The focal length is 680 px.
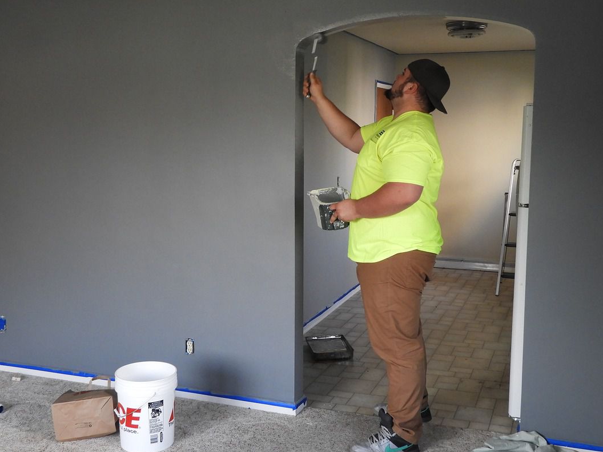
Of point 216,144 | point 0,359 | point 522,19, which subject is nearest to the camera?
point 522,19

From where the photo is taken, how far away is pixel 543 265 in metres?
3.16

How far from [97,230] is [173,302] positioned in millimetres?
635

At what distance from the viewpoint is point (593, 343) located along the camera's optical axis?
3.13 metres

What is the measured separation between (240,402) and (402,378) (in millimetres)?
1030

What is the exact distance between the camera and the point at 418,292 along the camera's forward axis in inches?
126

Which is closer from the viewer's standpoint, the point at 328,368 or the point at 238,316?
the point at 238,316

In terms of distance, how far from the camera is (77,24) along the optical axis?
3.82 m

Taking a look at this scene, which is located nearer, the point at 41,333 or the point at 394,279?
the point at 394,279

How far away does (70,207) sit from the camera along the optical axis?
3995mm

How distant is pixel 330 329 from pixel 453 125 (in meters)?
3.32

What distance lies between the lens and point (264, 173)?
3570mm

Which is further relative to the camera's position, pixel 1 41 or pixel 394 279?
pixel 1 41

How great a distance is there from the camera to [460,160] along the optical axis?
7643mm

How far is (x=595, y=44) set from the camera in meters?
2.96

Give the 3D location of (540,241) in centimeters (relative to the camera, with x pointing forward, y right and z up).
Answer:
(315, 110, -7)

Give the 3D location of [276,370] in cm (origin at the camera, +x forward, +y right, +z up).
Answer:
(368, -13, -78)

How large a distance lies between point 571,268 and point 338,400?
4.90 feet

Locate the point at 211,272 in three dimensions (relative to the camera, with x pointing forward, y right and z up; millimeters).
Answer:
(3735, -496, -256)

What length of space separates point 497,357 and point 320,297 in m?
1.52

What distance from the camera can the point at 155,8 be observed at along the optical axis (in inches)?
144

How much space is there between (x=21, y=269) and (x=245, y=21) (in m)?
2.07

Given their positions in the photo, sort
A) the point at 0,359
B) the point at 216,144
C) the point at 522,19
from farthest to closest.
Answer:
1. the point at 0,359
2. the point at 216,144
3. the point at 522,19
